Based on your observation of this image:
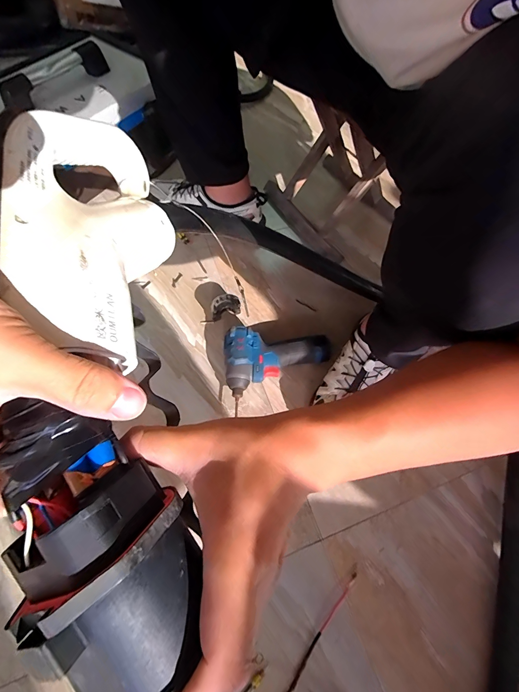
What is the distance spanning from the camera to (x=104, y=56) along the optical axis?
71.8 cm

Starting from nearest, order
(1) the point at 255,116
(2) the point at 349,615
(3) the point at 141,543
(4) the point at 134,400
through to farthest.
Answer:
(3) the point at 141,543
(4) the point at 134,400
(2) the point at 349,615
(1) the point at 255,116

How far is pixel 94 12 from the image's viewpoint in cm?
104.5

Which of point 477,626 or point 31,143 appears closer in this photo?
point 31,143

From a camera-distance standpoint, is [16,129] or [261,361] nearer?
[16,129]

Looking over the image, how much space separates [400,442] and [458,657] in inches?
18.09

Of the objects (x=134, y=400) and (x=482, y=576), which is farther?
(x=482, y=576)

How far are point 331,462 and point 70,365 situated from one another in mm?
155

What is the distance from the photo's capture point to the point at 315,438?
0.197 m

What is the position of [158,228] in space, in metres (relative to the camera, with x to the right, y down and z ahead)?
(-0.087, -0.102, 0.280)

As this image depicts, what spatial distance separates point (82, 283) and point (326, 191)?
82.9 centimetres

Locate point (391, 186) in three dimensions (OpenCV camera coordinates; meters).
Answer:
(0.346, -0.421, 0.854)

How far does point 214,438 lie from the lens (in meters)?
0.180

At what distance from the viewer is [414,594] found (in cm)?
47.6

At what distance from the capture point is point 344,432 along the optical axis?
20.1cm

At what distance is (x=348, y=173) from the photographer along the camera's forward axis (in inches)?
32.76

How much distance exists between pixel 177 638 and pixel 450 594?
52.3 centimetres

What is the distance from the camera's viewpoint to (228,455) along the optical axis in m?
0.176

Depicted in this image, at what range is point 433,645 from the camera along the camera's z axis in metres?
0.446

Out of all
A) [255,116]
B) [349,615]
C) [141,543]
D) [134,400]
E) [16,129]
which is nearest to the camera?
[141,543]

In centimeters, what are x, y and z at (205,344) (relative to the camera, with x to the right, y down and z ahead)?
(-10.4, -0.2, 62.6)

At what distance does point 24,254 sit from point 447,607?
649 millimetres

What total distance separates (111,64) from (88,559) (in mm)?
964
